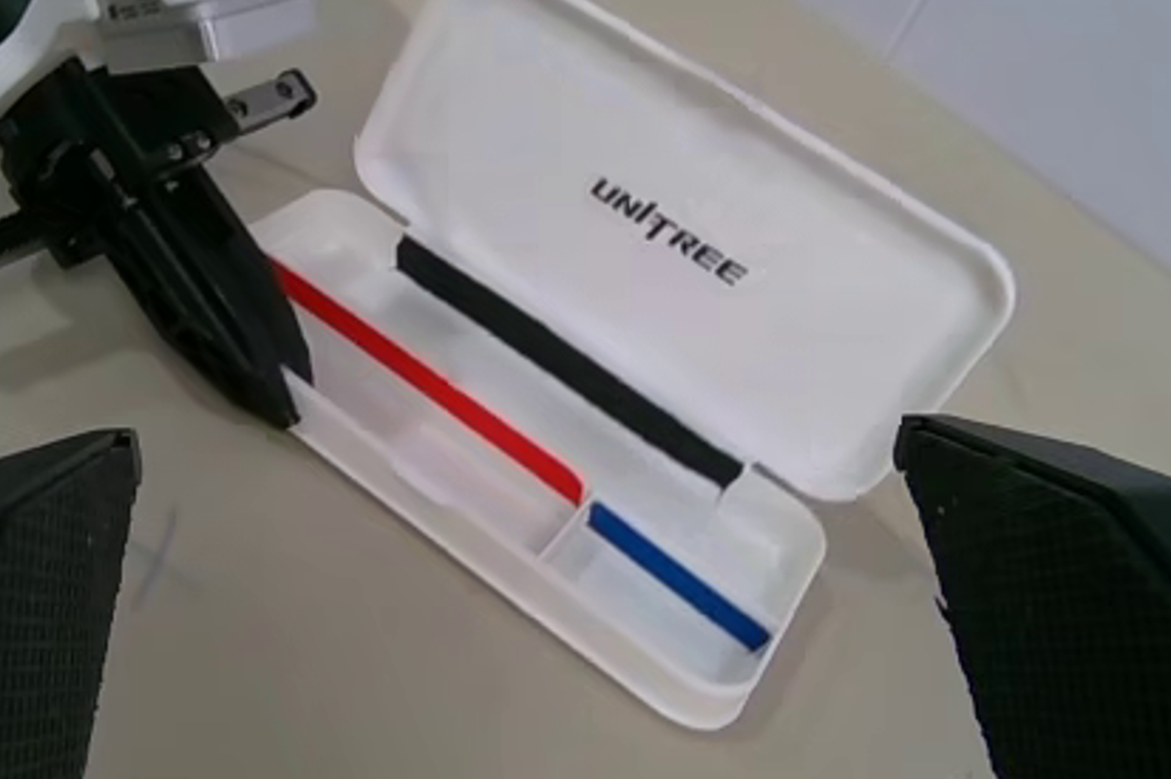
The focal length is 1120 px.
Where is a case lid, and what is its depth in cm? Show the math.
Position in the image: (778, 296)
Opposite edges: (400, 55), (939, 401)
Apparent span = √((939 − 400)² + (401 − 55)²) = 640 px
Physical span ≈ 18.2 cm
Depth = focal length × physical span / apparent span = 1120 × 18.2 / 640 = 31.9 cm
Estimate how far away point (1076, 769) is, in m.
0.076
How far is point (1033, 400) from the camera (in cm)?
46.6
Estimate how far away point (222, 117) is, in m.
0.308
